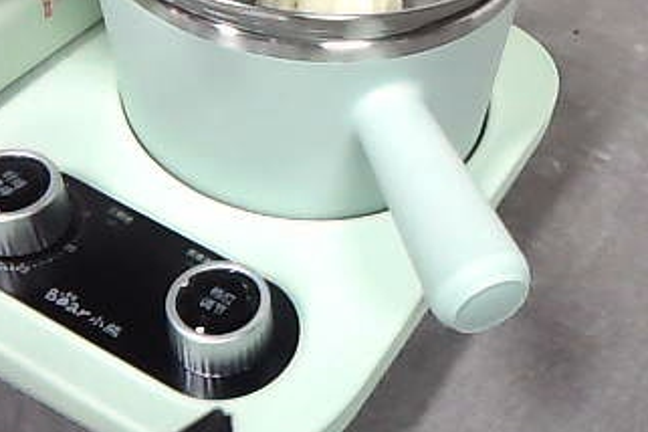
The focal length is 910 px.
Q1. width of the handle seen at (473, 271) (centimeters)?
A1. It's about 2.6cm across.

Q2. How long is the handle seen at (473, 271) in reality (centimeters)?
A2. close to 8.6cm

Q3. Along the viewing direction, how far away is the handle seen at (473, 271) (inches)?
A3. About 10.2in.

